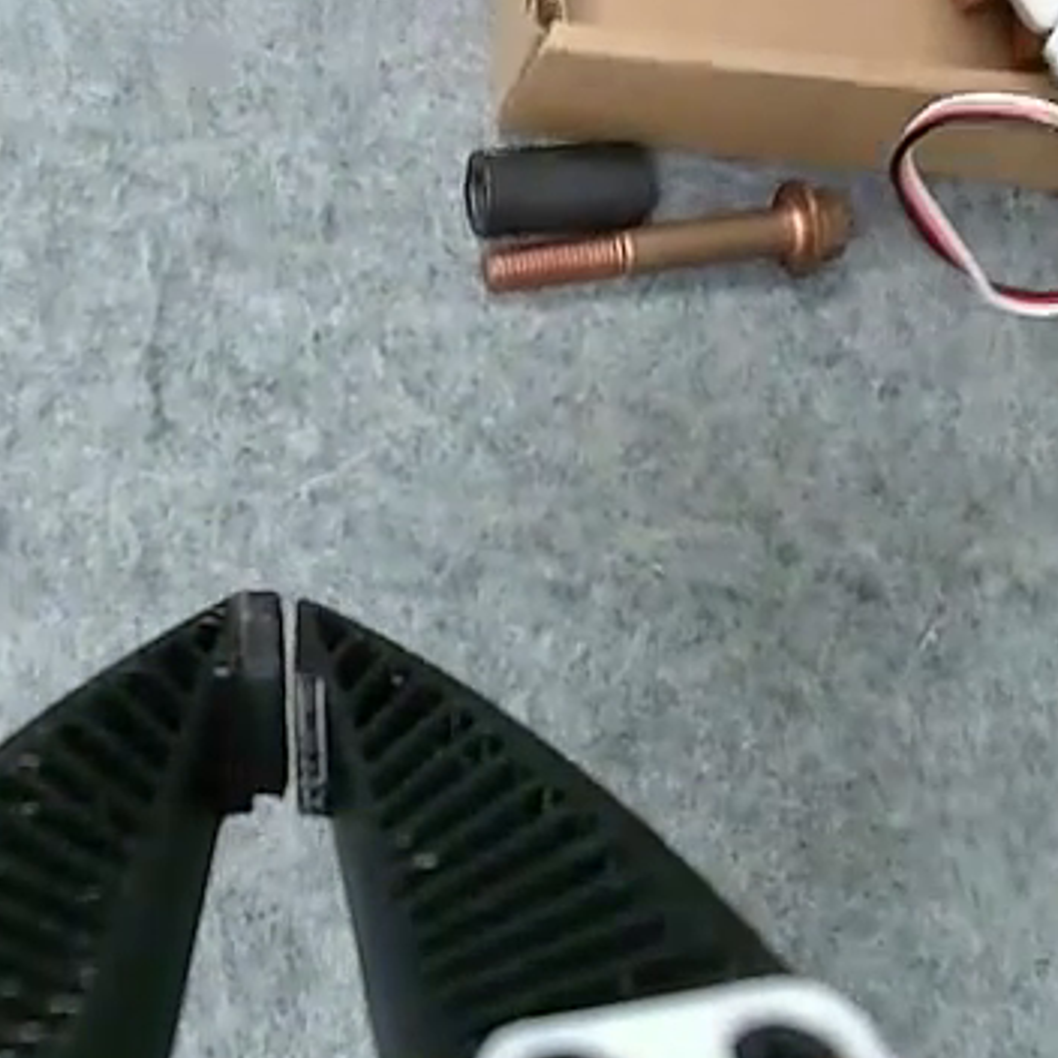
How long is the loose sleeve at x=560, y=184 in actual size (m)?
0.040 m.
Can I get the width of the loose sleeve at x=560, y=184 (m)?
0.018 m.
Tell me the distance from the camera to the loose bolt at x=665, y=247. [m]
0.278 m.
